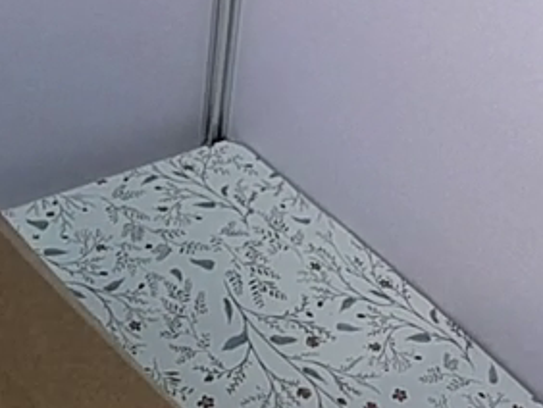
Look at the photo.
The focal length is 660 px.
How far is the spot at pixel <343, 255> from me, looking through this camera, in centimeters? roughly 86.9 cm
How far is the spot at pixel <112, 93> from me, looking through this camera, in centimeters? roughly 92.2 cm
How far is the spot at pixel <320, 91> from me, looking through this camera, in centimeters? roughly 87.8 cm
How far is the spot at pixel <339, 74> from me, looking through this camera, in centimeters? roughly 83.8 cm
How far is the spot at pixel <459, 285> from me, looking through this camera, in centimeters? roughly 78.1 cm
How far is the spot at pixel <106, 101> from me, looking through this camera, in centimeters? roughly 92.3 cm
